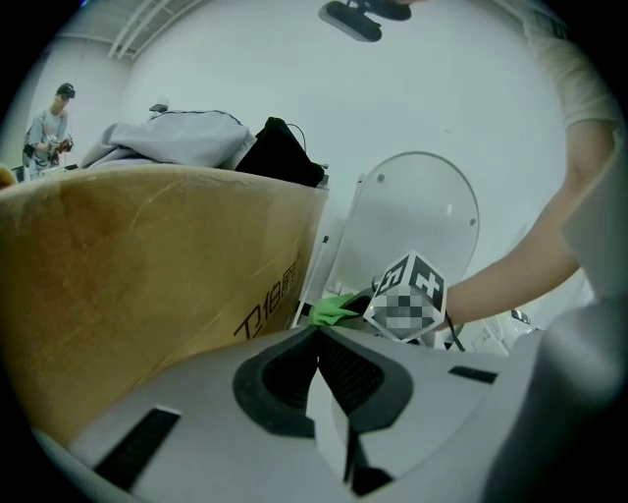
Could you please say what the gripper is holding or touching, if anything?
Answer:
Possibly a bit of green material at its tips.
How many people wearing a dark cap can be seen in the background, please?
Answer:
There is one person wearing a dark cap in the background.
Estimate how far the lid at (417, 211) lies from the surface at (326, 223) in the physical scene. Reply in plain English.
Answer:
Straight line: 13.7 in.
What's the distance to the lid at (417, 211) from the camera position? Reply in plain English.
Answer:
Looks like 11.7 in.
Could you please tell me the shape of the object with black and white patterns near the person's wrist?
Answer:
It is shaped like a cube.
